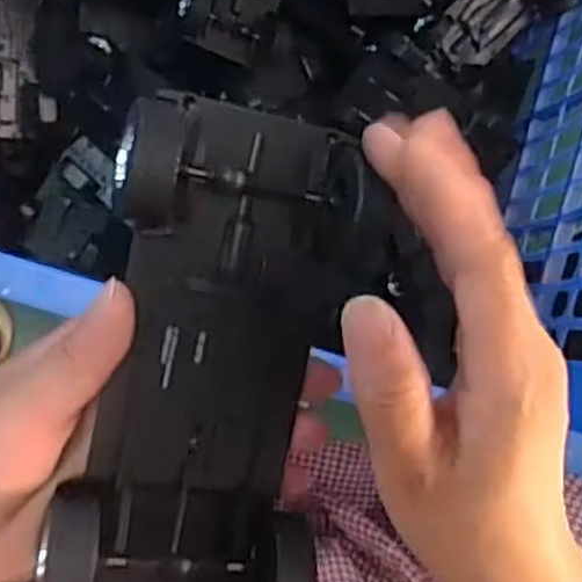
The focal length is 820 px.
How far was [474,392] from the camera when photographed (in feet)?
0.771

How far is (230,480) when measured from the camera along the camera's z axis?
0.288 meters

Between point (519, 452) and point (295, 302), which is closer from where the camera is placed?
point (519, 452)

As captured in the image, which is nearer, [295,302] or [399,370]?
[399,370]

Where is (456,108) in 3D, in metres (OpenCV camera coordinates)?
(0.146, -0.162, 0.715)

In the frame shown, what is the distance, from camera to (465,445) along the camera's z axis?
0.774ft

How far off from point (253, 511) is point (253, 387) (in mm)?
43

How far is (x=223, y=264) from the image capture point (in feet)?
0.906

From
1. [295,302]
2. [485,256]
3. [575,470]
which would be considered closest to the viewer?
[485,256]

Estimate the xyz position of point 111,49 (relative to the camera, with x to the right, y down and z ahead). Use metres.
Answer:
(-0.146, -0.196, 0.656)

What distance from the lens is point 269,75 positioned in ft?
2.264

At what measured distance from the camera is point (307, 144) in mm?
280

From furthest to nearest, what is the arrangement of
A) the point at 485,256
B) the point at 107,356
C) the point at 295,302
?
the point at 295,302
the point at 107,356
the point at 485,256

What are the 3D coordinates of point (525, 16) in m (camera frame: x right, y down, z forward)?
(0.216, -0.252, 0.737)

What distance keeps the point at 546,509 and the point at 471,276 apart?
0.077 metres

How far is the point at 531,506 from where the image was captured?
24.2cm

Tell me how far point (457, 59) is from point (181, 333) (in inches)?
20.77

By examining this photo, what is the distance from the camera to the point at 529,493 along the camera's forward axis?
0.241 m

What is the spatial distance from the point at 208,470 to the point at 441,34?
524mm

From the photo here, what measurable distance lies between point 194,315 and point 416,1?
505mm

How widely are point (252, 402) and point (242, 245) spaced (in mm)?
55

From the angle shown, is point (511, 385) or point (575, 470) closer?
point (511, 385)

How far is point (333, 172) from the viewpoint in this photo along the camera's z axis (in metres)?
0.281
